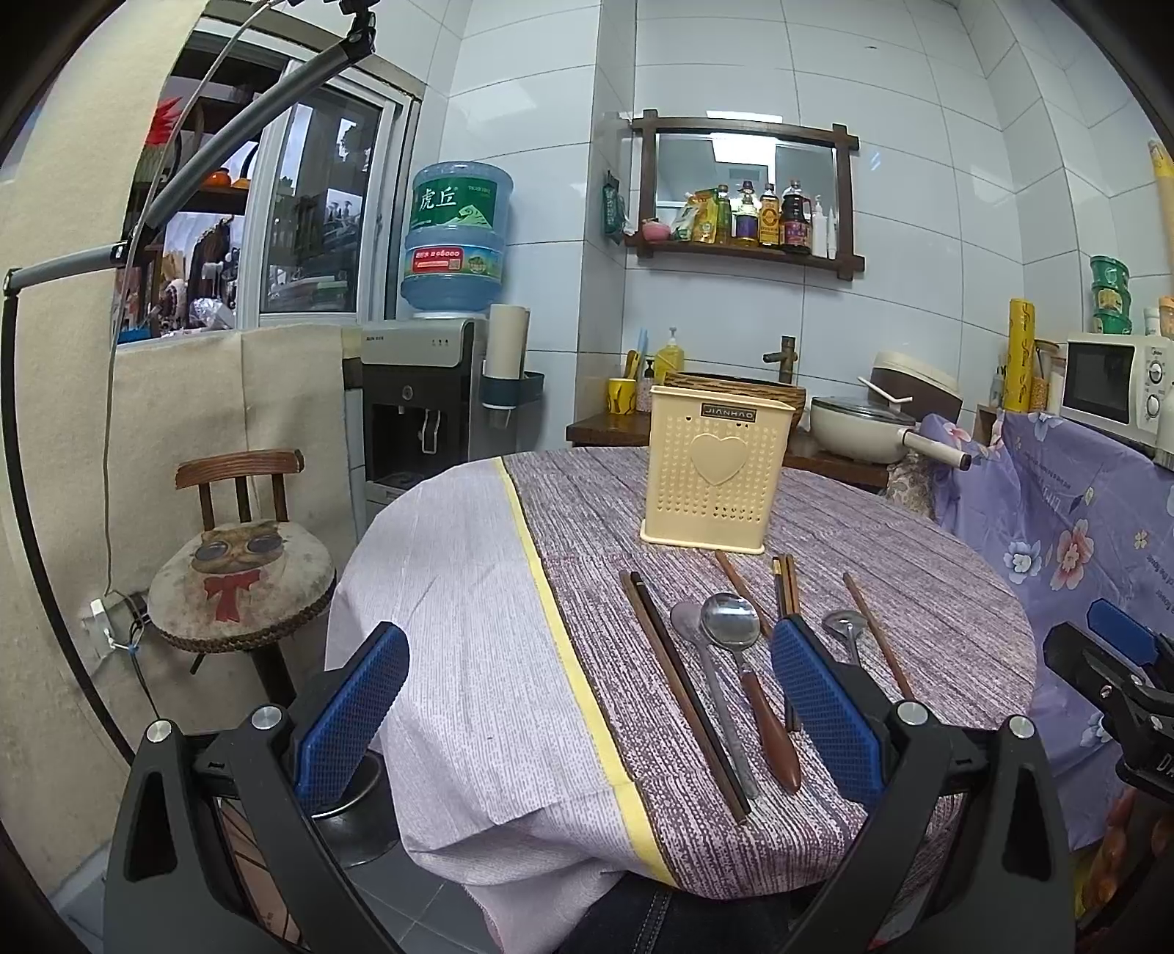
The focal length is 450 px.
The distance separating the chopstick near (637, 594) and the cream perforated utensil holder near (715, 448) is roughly 16.1 cm.
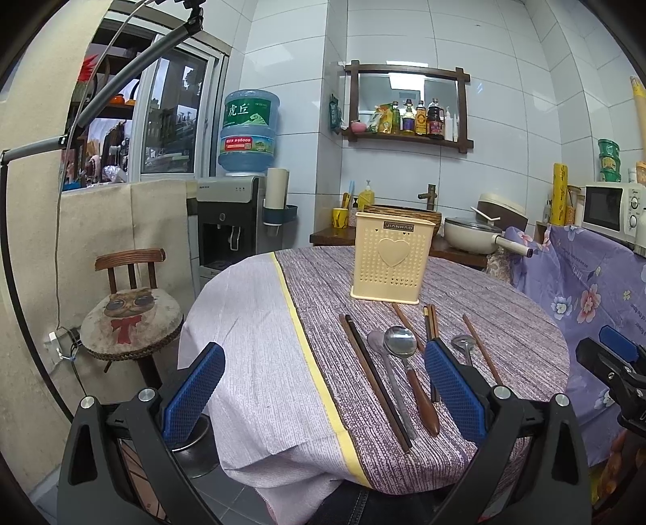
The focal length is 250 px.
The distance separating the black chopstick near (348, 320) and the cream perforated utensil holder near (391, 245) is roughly 14.9 cm.
